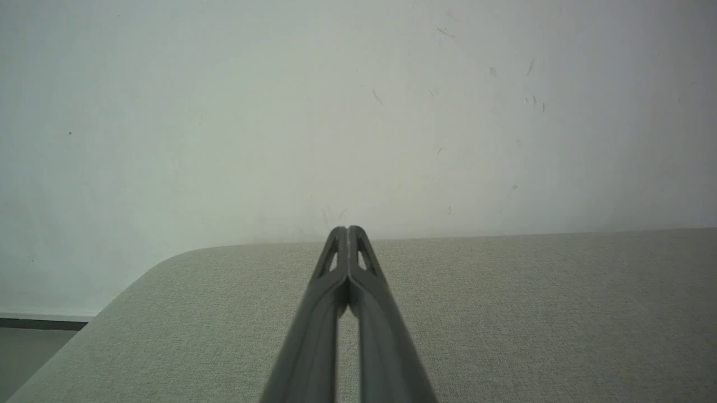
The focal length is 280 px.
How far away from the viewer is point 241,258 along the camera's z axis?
0.454 meters

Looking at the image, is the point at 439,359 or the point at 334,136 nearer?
the point at 439,359

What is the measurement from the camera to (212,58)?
470 millimetres

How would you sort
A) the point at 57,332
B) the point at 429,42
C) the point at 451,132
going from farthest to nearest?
the point at 57,332
the point at 451,132
the point at 429,42

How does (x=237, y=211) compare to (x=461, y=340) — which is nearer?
(x=461, y=340)

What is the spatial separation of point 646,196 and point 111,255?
1225 mm

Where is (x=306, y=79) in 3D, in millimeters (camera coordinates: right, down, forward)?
(-87, -198, 481)

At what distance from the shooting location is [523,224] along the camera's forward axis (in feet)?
1.936

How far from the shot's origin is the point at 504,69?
463 mm

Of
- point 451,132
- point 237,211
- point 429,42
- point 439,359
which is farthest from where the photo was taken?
point 237,211

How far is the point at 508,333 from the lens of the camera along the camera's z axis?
0.849ft

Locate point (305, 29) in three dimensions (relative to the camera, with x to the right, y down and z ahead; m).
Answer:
(-0.085, -0.269, 0.448)

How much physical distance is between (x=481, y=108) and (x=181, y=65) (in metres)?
0.537

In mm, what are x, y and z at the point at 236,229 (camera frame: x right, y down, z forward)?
(-272, 84, 623)

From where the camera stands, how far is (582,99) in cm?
47.6

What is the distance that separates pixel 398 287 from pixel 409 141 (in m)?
0.286

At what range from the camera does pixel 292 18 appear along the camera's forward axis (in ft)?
1.452

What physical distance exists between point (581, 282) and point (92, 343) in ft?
1.904

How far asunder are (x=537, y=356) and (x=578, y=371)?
0.100 feet

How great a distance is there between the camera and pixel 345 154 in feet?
1.762

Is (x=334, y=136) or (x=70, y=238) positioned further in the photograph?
(x=70, y=238)

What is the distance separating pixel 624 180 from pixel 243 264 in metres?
0.744

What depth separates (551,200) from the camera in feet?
1.847
